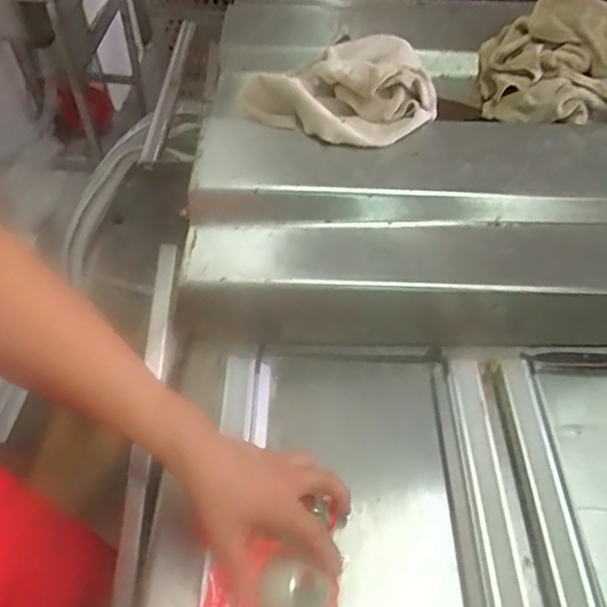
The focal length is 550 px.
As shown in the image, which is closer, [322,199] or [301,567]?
[301,567]

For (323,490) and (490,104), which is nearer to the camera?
(323,490)

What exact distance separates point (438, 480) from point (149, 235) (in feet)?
4.268

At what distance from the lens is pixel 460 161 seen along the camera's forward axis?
0.641 meters

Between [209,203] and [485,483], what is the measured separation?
1.329 feet

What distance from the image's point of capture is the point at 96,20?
2.067m

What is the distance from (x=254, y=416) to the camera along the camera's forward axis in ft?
1.807

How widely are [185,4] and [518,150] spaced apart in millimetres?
893

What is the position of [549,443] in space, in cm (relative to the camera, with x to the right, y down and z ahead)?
(23.9, 13.6, 52.1)

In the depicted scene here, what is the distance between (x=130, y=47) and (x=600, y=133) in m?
1.834

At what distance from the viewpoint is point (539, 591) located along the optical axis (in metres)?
0.470

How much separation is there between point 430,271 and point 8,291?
38.9cm

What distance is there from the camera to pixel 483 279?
0.566 m

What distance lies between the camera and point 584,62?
0.723 metres

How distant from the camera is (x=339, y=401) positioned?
63.1cm

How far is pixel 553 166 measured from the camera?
2.040 ft

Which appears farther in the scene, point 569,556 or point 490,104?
point 490,104

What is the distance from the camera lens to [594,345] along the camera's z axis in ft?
2.020

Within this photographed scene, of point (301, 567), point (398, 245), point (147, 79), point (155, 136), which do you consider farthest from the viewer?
point (147, 79)

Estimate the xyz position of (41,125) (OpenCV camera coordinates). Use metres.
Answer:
(-0.917, -0.624, 1.989)

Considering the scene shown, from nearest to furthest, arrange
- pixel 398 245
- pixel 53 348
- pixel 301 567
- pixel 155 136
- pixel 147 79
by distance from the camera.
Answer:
pixel 53 348
pixel 301 567
pixel 398 245
pixel 155 136
pixel 147 79

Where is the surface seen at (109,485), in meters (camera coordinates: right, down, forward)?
(-0.379, 0.356, 1.082)

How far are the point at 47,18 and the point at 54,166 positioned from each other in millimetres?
555
